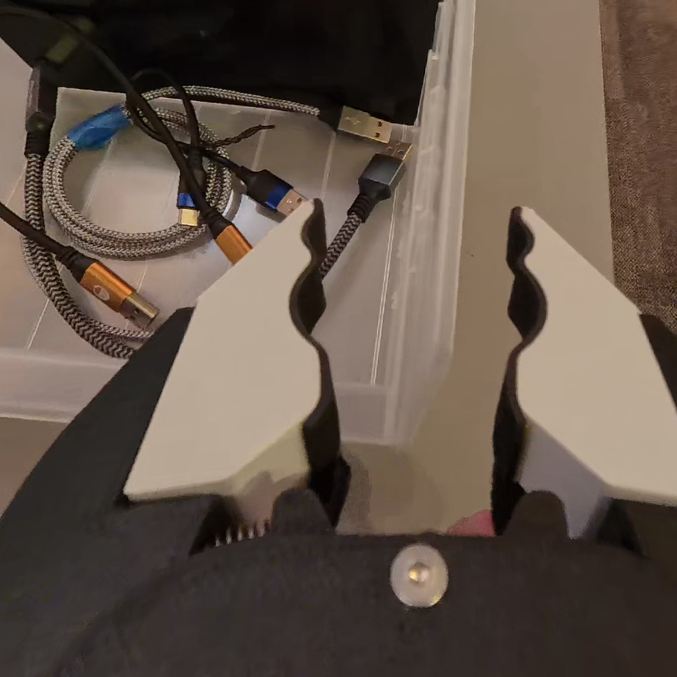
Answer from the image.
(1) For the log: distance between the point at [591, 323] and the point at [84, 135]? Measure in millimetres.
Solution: About 233 millimetres
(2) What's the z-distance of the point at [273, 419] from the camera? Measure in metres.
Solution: About 0.076 metres
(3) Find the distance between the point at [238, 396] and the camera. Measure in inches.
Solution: About 3.2 inches
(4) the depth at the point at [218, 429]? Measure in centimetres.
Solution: About 7.6 centimetres
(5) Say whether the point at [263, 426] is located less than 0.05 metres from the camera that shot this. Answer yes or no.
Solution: No
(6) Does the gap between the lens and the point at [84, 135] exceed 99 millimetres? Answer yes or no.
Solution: Yes
